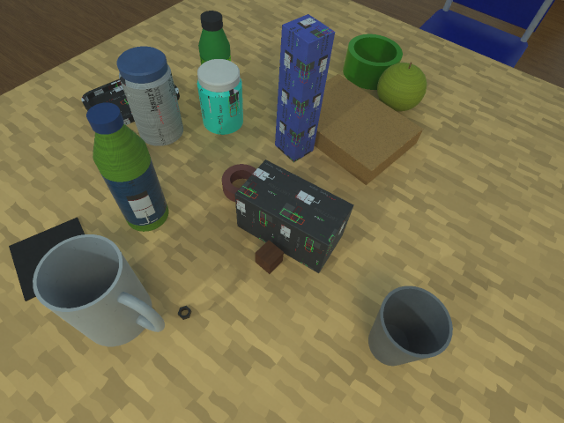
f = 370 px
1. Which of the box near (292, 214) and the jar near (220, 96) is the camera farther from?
jar
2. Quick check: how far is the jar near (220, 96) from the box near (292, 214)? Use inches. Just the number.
8.4
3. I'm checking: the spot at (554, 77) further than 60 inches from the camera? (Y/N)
Y
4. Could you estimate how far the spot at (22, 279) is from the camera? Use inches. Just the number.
17.0
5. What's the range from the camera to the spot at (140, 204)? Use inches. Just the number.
17.0
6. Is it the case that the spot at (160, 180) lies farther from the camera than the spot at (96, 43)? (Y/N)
N
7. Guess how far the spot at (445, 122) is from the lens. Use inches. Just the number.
24.7
